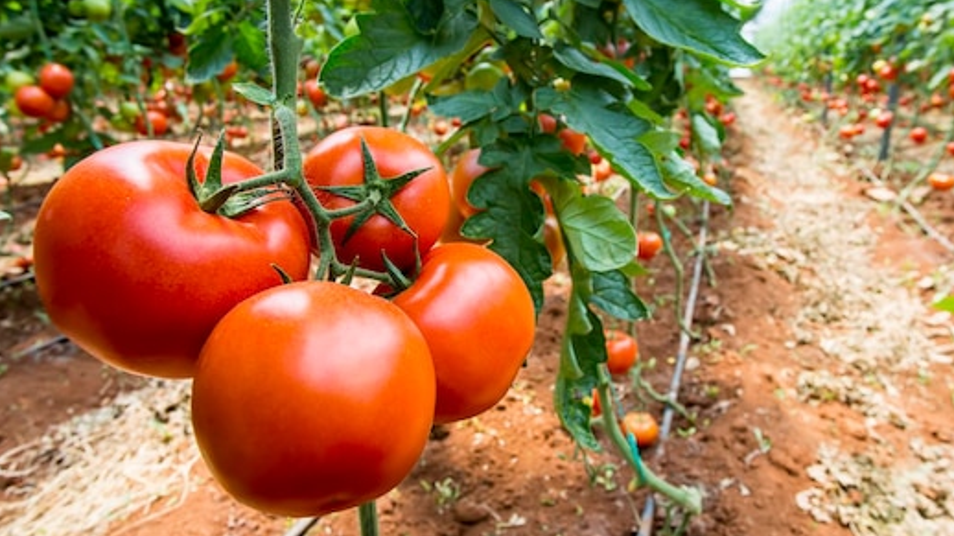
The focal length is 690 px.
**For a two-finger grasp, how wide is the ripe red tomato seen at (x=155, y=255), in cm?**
about 7.9 cm

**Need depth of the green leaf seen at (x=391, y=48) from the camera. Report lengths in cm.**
about 28.9 cm

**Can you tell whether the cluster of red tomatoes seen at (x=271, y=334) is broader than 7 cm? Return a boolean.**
true

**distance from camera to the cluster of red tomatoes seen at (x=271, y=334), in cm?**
about 19.0 cm

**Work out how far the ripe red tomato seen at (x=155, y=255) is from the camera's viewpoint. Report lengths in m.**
about 0.197 m

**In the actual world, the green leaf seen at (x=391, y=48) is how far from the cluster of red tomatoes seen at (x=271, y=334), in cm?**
about 14.4 cm

